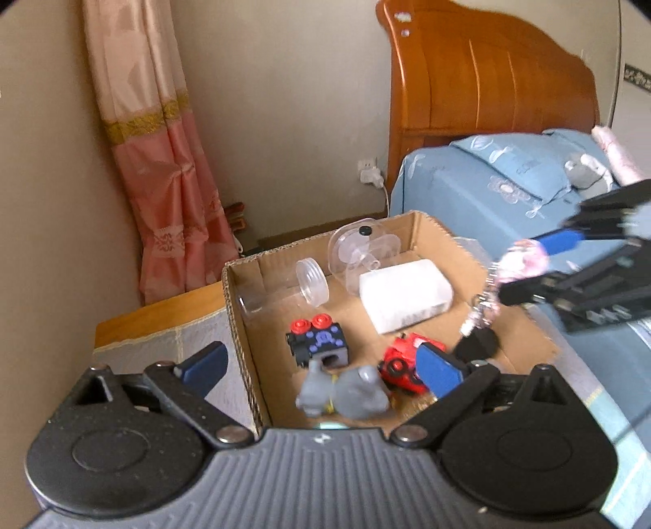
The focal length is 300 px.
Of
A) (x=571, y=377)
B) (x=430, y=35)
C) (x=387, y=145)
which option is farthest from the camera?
(x=387, y=145)

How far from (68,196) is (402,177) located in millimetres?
940

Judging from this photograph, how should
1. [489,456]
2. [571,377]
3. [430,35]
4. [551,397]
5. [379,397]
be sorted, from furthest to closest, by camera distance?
[430,35], [571,377], [379,397], [551,397], [489,456]

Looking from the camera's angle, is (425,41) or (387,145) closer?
(425,41)

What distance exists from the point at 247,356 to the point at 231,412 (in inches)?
2.34

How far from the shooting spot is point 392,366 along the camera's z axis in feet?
0.764

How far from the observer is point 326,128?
963mm

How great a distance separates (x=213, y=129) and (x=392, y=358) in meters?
0.890

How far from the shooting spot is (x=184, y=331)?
31.3cm

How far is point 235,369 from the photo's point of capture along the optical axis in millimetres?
280

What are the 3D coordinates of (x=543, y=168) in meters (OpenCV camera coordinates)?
(0.701, -0.328, 0.727)

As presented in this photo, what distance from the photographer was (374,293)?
0.285 meters

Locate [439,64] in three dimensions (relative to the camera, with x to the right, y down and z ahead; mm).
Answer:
(392, -691, 780)

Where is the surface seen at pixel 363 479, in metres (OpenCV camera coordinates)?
(0.008, 0.038, 0.046)

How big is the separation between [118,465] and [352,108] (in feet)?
3.568

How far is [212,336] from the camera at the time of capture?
0.307 metres

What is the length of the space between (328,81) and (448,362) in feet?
3.263

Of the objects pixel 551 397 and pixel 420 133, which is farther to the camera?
pixel 420 133

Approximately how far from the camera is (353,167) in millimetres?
1091

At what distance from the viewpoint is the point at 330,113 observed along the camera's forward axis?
3.044ft

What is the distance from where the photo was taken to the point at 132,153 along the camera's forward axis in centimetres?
53.9

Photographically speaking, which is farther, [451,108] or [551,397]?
[451,108]

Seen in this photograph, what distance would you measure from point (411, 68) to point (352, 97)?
230 millimetres
